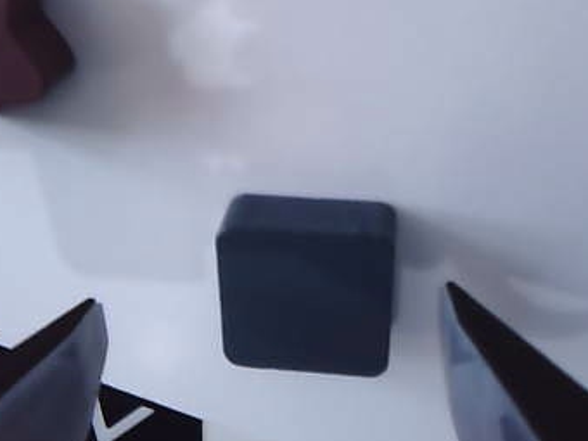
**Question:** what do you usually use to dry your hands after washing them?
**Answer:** a towel

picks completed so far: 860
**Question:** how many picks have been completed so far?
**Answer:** 860 picks

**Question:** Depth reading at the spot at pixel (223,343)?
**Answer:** Approximately 14.5 cm

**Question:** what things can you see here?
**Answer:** a dark block, part of a dark reddish object, two gripper fingers, and a black patch with a white mark, all over a white surface.

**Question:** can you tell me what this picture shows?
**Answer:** it's a close-up from a gripper looking at a dark, rounded-edge block on a pale surface, with part of a reddish object in the top left corner.

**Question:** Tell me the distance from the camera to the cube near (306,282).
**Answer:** Approximately 13.5 cm

